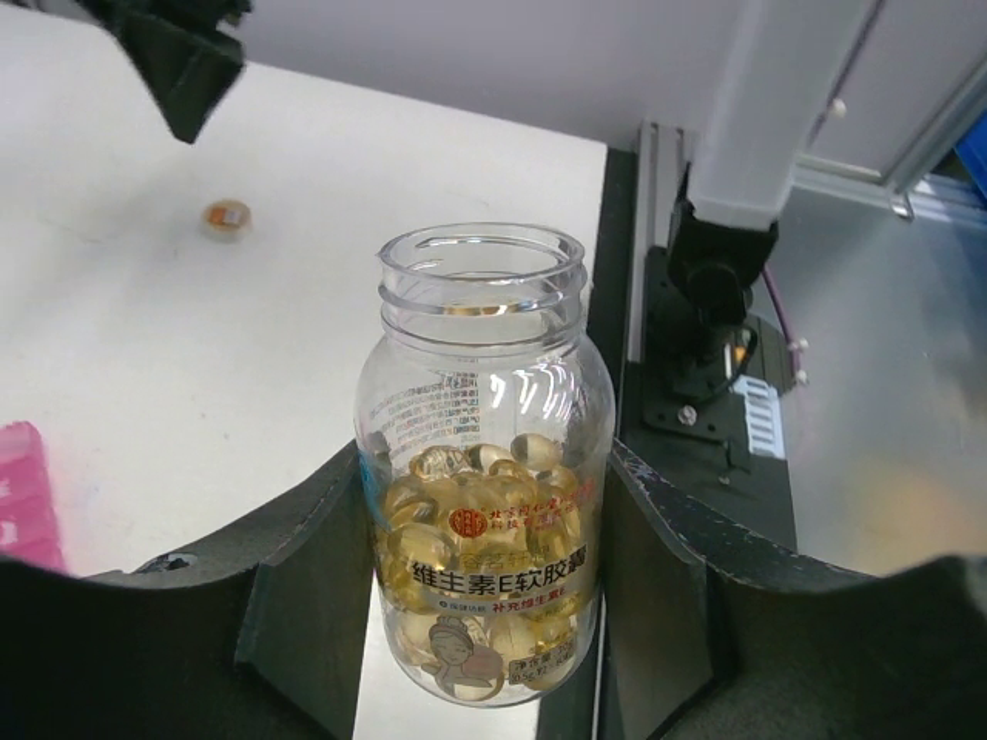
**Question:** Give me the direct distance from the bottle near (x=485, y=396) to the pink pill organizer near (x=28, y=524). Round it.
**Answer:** 37 centimeters

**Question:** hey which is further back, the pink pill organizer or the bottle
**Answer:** The pink pill organizer

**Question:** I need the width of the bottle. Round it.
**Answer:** 5 centimeters

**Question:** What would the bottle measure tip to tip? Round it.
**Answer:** 10 centimeters

